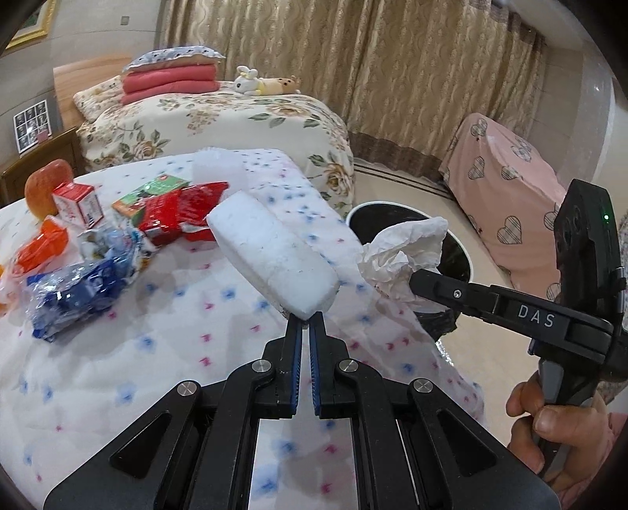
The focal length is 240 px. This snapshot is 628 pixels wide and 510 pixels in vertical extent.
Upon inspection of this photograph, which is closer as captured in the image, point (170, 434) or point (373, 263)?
point (170, 434)

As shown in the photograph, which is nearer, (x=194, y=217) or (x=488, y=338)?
(x=194, y=217)

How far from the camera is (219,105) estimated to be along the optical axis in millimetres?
834

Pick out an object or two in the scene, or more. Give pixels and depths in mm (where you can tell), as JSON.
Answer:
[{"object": "bed", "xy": [117, 372], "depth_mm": 112}, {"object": "blue bag", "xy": [78, 290]}, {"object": "white foam block", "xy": [271, 261], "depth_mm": 111}, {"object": "bin", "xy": [459, 239]}, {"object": "red packet", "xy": [172, 210], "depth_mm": 179}, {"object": "crumpled wrapper", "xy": [404, 251], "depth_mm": 151}]

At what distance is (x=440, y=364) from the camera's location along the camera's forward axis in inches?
6.18

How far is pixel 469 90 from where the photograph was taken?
1.289 metres

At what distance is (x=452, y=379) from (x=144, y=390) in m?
0.221

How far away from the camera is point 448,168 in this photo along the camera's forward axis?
1.688 m

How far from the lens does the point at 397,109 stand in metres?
1.595

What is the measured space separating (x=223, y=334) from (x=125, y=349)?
7.6 cm

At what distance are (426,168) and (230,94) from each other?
1.723 meters

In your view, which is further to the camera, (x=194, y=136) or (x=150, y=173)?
(x=194, y=136)

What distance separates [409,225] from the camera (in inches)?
5.97

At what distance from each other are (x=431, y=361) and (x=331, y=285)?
12.1cm

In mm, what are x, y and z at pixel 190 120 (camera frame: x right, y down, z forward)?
(-460, -563, 799)

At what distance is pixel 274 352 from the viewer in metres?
0.087

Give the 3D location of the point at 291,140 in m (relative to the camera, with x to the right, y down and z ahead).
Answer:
(-0.040, -0.435, 0.824)

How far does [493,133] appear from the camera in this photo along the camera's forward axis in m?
1.176
